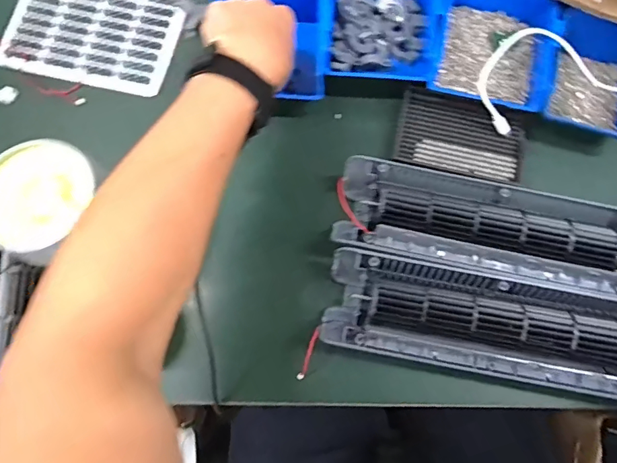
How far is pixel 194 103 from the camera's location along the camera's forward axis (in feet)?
1.064

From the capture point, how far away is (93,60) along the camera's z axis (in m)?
0.543

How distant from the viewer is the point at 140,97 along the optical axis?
523 millimetres

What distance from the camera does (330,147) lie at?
0.504m

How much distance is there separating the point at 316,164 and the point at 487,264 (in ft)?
0.686

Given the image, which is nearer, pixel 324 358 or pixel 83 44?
pixel 324 358

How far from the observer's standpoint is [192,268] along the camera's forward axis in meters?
0.310

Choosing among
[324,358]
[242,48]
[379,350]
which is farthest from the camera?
[324,358]

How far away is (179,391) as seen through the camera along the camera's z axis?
0.439m

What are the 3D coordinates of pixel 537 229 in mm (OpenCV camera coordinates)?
(214, -2, 414)

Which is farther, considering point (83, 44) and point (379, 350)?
point (83, 44)

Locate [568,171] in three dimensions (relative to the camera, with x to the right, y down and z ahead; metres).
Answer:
(0.286, -0.066, 0.486)

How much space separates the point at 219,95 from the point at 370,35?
0.262 m

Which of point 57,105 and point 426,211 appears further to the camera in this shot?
point 57,105

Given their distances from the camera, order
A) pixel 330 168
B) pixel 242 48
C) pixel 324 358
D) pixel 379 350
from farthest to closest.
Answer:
1. pixel 330 168
2. pixel 324 358
3. pixel 379 350
4. pixel 242 48

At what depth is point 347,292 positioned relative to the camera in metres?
0.457

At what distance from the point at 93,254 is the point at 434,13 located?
403 mm

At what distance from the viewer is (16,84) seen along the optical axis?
0.537 m

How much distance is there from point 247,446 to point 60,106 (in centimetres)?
43.9

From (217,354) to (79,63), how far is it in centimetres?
36.4

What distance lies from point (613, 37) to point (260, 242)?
18.11 inches

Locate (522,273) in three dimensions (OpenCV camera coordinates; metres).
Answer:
(0.196, 0.038, 0.407)

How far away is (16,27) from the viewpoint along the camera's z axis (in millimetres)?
557
